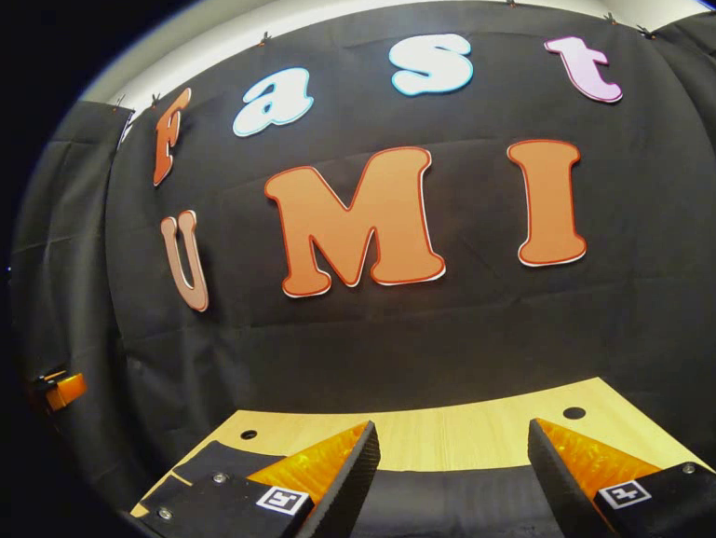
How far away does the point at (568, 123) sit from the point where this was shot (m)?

0.488 m

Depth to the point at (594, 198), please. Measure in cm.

50.0 cm

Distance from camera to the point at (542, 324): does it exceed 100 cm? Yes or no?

No

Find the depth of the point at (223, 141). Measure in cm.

64.8 cm

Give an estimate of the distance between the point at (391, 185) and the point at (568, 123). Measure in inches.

17.8 in

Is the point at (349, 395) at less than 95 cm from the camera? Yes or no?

Yes

